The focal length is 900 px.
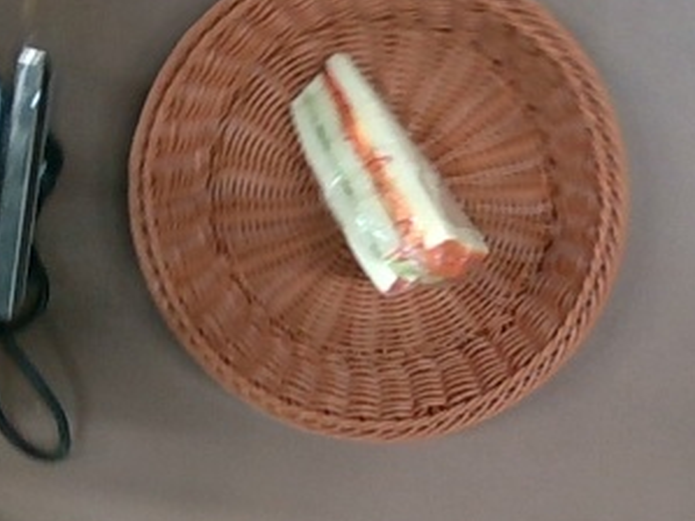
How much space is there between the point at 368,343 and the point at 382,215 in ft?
0.488

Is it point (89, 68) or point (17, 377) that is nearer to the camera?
point (89, 68)

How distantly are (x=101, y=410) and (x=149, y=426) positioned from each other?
0.118 feet

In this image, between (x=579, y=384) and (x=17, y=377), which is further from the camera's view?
(x=17, y=377)

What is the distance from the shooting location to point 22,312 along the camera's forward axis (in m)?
0.626

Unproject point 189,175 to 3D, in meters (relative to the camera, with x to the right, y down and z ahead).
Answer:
(-0.096, -0.052, 0.569)

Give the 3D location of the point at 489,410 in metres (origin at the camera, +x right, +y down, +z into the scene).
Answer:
(0.089, 0.094, 0.558)

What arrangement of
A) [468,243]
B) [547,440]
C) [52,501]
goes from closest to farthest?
[468,243], [547,440], [52,501]

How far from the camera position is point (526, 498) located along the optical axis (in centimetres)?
63.0

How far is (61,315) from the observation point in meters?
0.631

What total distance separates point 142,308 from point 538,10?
32.3 centimetres

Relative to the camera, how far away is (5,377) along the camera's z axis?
0.646m

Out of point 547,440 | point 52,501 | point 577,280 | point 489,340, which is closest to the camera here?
point 577,280

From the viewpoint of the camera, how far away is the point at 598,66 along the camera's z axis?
0.556m

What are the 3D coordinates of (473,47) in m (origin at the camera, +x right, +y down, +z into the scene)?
(0.076, -0.128, 0.545)

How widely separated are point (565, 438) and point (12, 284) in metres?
0.371

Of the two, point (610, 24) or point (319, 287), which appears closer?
point (610, 24)

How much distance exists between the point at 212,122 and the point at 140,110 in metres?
0.056

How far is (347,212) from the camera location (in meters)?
0.488

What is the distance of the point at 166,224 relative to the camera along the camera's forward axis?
22.05 inches

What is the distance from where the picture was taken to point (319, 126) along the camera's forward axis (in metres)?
0.525

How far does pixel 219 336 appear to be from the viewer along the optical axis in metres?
0.574

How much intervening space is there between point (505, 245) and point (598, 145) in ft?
0.313
